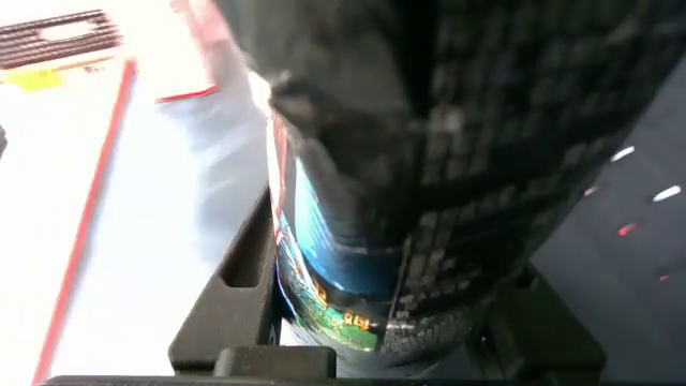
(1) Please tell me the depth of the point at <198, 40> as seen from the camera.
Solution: About 0.270 m
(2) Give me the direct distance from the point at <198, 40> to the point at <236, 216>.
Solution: About 0.154 m
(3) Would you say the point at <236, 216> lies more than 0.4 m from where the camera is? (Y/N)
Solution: N
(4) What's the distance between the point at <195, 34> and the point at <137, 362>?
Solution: About 0.224 m
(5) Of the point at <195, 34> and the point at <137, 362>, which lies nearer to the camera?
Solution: The point at <137, 362>
